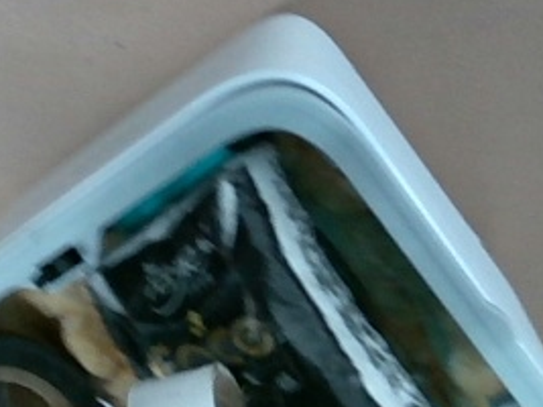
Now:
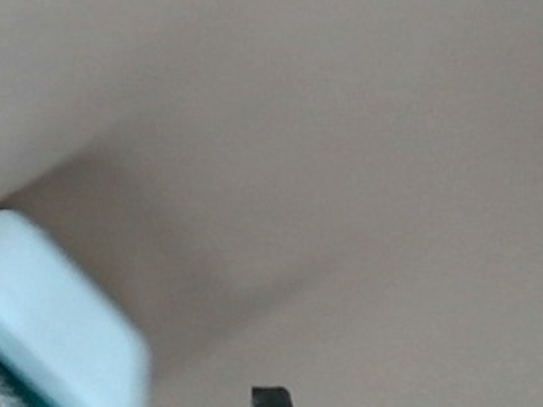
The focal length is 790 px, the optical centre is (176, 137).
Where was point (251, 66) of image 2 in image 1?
out of view
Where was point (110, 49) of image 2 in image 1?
out of view
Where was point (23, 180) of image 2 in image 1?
out of view
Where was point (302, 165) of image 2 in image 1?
out of view
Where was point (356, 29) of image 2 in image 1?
out of view
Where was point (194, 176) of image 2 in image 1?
out of view
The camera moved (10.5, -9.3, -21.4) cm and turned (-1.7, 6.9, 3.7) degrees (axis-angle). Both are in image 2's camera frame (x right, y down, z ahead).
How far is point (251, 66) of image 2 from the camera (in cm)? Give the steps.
Match in image 1: out of view, so can't triangulate
Estimated depth ≈ 45.0 cm
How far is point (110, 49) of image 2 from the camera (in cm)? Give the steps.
Match in image 1: out of view, so can't triangulate
Estimated depth ≈ 44.9 cm
